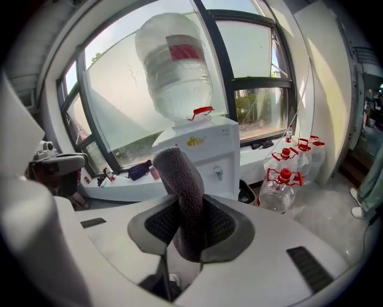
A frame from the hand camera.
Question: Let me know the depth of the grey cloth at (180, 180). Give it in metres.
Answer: 0.089 m

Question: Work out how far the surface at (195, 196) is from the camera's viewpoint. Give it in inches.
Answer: 3.6 in

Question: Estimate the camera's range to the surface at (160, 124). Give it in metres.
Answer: 0.937 m

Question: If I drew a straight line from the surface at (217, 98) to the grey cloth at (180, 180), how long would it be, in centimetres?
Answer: 88.2 cm

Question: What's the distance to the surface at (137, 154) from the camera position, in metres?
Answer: 1.140 m

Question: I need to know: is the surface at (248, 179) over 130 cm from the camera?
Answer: no

